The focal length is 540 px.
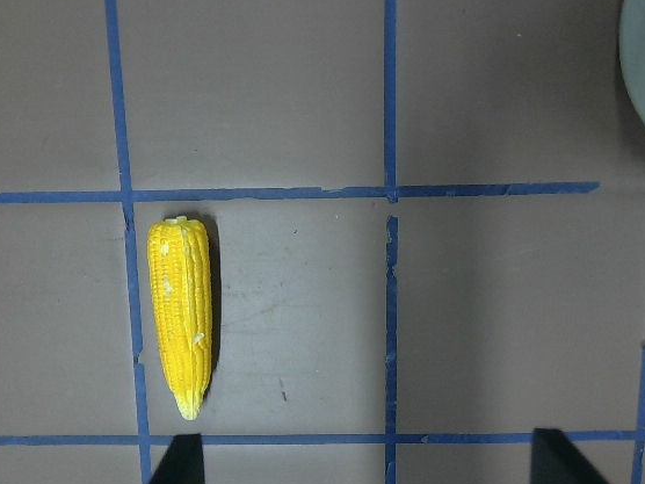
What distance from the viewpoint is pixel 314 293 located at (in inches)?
19.71

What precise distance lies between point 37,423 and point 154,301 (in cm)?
19.3

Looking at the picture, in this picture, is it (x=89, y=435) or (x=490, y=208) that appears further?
(x=89, y=435)

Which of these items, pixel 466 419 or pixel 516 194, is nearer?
pixel 516 194

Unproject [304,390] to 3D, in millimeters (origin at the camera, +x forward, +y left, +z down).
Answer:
(516, 17, 143)

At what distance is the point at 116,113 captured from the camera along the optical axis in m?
0.477

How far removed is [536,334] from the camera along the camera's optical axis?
1.652ft

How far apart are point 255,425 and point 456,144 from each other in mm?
326

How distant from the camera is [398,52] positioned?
1.529 ft

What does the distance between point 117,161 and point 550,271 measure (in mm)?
405

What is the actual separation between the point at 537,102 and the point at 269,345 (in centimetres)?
32.5

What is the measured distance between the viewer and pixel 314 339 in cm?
50.8

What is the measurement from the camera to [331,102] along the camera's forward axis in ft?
1.553

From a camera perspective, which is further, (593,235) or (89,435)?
(89,435)

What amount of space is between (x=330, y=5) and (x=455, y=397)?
0.374 metres

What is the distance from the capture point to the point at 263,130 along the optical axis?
478 mm

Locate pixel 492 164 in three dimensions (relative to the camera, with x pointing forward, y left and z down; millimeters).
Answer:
(479, -151, -69)

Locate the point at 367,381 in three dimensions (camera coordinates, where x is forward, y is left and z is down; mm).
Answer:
(513, -43, 133)

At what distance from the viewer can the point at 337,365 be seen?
1.677 feet

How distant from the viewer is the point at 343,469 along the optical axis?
0.527 m

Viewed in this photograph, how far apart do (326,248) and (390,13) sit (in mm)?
210
